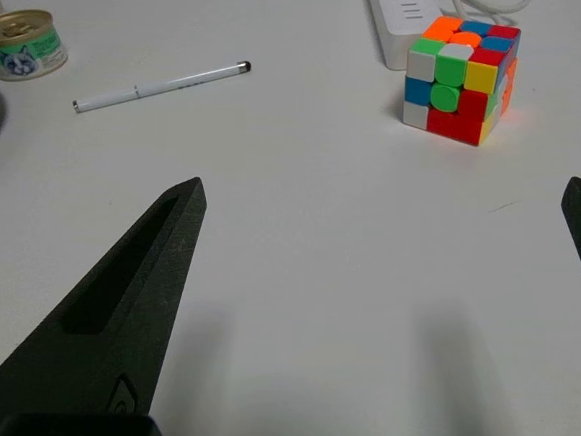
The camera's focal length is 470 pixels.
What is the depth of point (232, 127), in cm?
33.6
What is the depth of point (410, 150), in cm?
30.8
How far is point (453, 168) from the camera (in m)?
0.291
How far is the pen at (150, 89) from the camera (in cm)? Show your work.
Physical size ≈ 14.1 cm
Endpoints: (74, 107), (250, 66)
Size in the image = √((250 - 74)² + (107 - 66)²) = 181 px
Distance = focal length · physical size / size in the image = 470 · 14.1 / 181 = 36.6 cm
